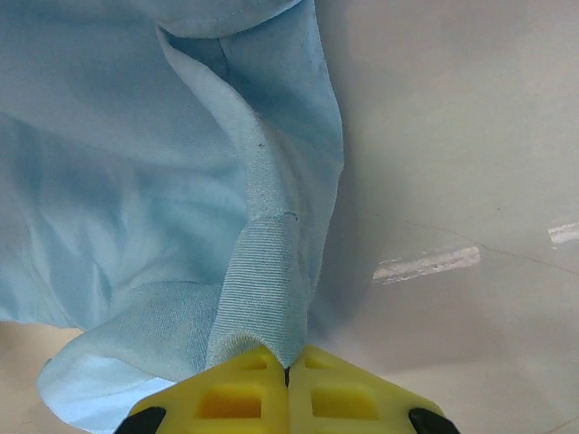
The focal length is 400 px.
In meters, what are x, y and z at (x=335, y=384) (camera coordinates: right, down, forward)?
(0.008, 0.031, 0.072)

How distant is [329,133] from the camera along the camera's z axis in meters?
0.182

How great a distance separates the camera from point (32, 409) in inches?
18.59

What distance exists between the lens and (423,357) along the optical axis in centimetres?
22.7

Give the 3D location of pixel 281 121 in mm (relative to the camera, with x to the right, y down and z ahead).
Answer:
(-4, -44, 184)

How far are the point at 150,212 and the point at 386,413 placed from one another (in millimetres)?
199

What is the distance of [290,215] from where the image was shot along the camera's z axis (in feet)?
0.361

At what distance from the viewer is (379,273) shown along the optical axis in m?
0.217

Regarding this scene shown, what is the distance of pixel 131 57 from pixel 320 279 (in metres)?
0.159

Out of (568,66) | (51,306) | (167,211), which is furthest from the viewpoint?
(51,306)

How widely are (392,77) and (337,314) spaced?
137 millimetres

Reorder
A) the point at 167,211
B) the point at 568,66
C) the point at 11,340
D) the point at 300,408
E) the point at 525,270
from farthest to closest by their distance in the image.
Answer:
the point at 11,340, the point at 167,211, the point at 525,270, the point at 568,66, the point at 300,408

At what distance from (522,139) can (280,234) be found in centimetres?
12.3

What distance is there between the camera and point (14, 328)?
1.339 ft

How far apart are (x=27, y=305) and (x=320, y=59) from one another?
31.5 centimetres

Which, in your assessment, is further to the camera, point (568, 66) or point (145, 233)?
point (145, 233)

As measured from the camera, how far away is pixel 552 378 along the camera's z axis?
202 millimetres

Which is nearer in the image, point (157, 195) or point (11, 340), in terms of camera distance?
point (157, 195)

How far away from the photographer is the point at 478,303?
20.1 cm

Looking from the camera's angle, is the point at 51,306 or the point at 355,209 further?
the point at 51,306

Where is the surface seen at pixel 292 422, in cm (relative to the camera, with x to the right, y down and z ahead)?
(0.0, 3.1, 6.0)

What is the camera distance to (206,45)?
18.6cm

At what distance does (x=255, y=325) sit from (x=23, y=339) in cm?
43.7
